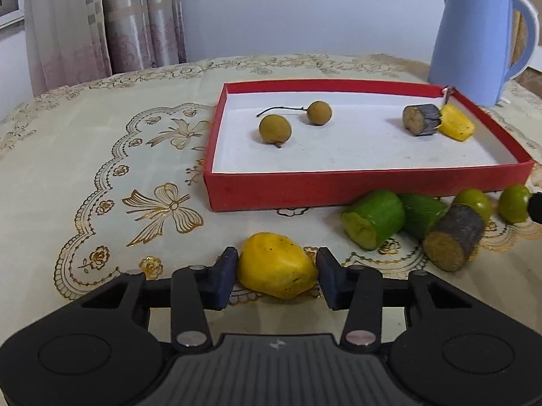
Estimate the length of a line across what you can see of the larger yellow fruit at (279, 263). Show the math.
Physical size ≈ 3.1 cm
Edges: (270, 294), (287, 237)
Apparent size = √((287 - 270)² + (294 - 237)²) = 59 px
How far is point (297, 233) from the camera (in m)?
0.197
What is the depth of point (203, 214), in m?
0.209
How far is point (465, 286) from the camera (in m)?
0.155
